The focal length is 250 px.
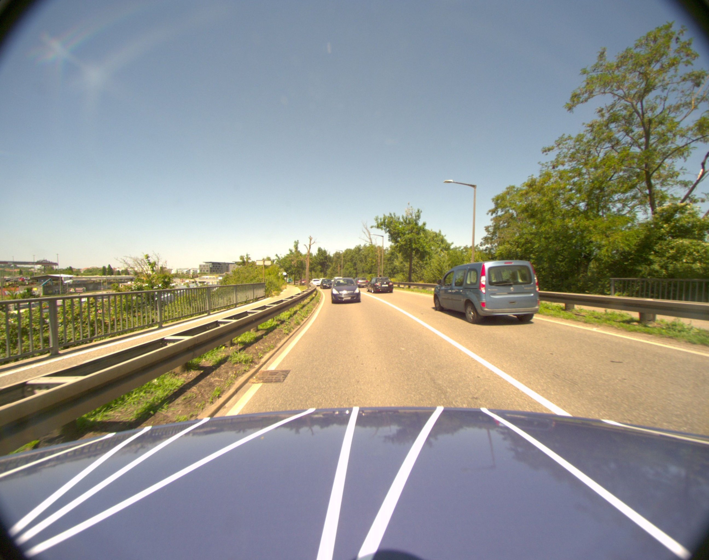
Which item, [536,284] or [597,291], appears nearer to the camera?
[536,284]

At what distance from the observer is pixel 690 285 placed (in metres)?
7.30

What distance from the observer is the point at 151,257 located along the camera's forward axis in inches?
568

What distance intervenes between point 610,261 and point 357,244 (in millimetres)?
42905

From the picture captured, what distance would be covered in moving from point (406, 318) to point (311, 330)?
355cm

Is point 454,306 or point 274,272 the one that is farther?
point 274,272

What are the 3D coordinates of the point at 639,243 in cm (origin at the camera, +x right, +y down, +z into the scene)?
(1089, -151, 955)

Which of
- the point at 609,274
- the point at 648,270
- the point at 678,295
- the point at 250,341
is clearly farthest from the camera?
the point at 609,274

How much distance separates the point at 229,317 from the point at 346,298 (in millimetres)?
6103

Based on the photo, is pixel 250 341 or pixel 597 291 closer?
pixel 250 341

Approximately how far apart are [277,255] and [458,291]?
64.3 meters

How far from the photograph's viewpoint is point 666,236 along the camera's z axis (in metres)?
8.97

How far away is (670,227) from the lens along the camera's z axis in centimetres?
883

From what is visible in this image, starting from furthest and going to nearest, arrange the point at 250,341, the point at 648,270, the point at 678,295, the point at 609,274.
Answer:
the point at 609,274 → the point at 648,270 → the point at 678,295 → the point at 250,341

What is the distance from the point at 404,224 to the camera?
83.5 feet

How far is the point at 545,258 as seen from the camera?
13680 millimetres

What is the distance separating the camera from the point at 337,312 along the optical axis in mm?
11618

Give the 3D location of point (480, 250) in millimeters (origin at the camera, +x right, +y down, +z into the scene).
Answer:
(15511, -4005, 30984)

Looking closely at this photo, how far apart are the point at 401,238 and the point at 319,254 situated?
47.6 meters

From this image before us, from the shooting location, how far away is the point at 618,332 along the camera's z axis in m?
5.72

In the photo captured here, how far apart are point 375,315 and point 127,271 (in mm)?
14081

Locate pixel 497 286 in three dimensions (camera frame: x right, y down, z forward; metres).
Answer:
(3.39, 0.09, 5.94)

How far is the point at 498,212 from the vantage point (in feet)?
110
